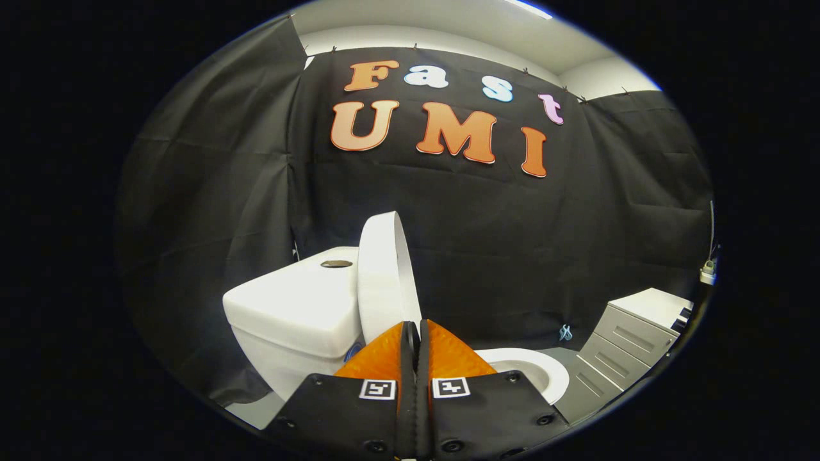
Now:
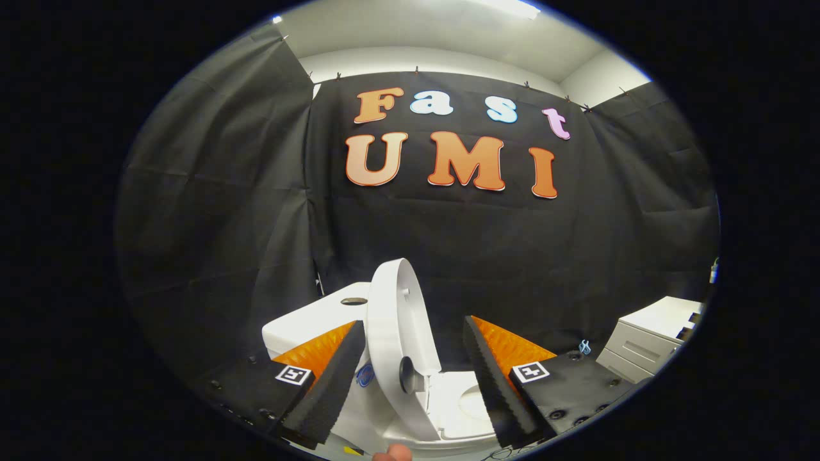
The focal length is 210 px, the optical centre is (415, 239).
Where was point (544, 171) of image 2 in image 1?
[535, 150]
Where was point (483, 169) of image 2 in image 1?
[474, 141]
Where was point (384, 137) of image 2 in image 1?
[374, 104]
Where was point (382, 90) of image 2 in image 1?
[377, 62]
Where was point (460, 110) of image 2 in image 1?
[456, 85]
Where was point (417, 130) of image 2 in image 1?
[409, 99]
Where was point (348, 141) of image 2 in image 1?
[336, 107]
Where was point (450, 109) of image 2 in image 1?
[445, 83]
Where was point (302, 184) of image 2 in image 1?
[283, 149]
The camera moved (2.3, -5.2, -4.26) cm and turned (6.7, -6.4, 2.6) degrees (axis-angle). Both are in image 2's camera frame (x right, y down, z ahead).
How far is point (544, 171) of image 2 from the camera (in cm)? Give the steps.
Same point in image 1: (535, 150)
Lens distortion: too large to triangulate
Depth by eye ~ 93.8 cm
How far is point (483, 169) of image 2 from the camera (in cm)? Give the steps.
Same point in image 1: (474, 141)
Lens distortion: too large to triangulate
Depth by eye ~ 94.1 cm
